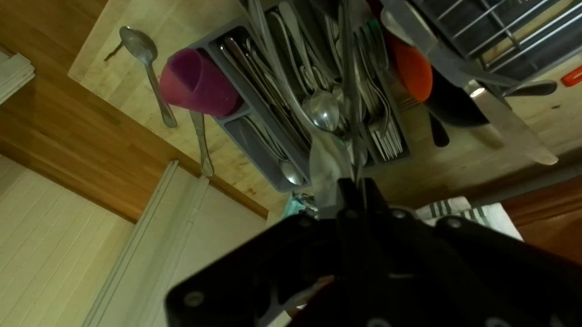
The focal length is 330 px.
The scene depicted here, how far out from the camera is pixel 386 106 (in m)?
0.47

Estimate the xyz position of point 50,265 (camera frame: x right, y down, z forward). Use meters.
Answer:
(-1.539, 0.636, 2.116)

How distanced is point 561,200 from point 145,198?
247.1cm

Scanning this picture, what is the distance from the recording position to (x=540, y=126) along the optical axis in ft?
1.63

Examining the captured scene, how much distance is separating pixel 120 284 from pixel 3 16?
1334 millimetres

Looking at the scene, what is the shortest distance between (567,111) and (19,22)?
6.693 ft

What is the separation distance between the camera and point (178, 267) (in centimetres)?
176.9

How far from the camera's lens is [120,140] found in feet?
6.58

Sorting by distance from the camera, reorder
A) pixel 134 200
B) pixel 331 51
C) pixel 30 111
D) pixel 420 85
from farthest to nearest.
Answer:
pixel 134 200, pixel 30 111, pixel 331 51, pixel 420 85

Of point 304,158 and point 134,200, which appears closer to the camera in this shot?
point 304,158

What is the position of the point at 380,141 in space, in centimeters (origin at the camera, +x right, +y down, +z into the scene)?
(13.7, -3.7, 52.8)

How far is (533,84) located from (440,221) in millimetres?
439

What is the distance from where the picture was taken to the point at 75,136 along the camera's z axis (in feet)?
6.68

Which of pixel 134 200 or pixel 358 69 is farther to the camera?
pixel 134 200

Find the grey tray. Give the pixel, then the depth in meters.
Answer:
(254, 147), 0.576 meters

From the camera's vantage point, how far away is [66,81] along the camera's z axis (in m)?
1.74

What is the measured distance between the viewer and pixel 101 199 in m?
2.52

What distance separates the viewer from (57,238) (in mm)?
2221
